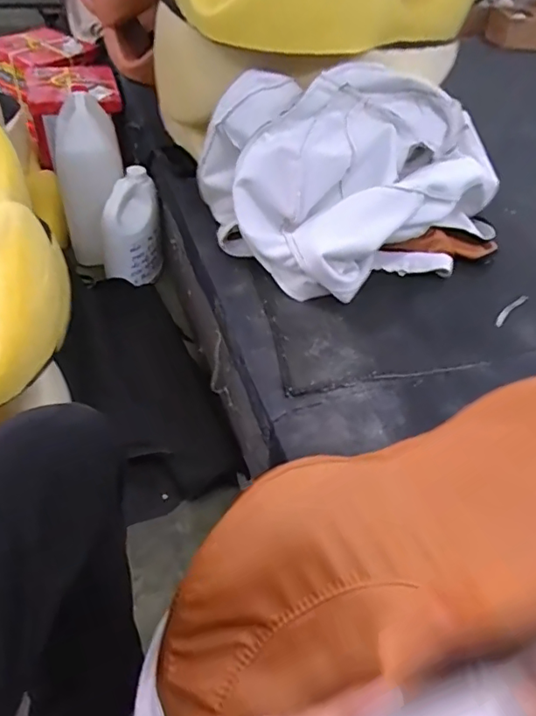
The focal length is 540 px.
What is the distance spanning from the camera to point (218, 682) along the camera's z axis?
1.555ft

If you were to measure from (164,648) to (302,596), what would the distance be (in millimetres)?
134

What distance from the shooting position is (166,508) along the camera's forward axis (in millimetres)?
998

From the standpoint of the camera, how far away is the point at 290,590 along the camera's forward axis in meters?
0.483

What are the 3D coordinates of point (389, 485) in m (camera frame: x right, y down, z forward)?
(0.121, 0.127, 0.536)

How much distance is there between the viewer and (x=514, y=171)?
4.563 ft

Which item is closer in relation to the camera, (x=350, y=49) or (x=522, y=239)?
(x=350, y=49)

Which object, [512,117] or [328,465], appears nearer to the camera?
[328,465]

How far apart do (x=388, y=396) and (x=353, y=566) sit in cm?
36.6

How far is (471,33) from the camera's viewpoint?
1870 mm

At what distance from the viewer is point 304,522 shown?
501 millimetres

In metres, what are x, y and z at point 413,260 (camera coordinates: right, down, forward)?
(0.268, -0.180, 0.999)

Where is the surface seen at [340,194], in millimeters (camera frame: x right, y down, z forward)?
(128, -287, 955)

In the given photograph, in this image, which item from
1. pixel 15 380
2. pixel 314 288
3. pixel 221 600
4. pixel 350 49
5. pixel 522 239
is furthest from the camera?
pixel 522 239

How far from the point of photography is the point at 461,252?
1.031m

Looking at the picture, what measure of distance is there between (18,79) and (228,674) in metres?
1.872

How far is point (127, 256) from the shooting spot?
131.2cm

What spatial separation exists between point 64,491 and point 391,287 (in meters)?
0.676

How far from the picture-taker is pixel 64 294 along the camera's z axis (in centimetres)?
89.2

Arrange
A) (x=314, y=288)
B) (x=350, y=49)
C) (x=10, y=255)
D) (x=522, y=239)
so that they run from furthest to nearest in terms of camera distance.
(x=522, y=239) → (x=350, y=49) → (x=314, y=288) → (x=10, y=255)

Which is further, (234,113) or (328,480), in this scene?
(234,113)

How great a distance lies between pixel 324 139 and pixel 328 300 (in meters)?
0.275
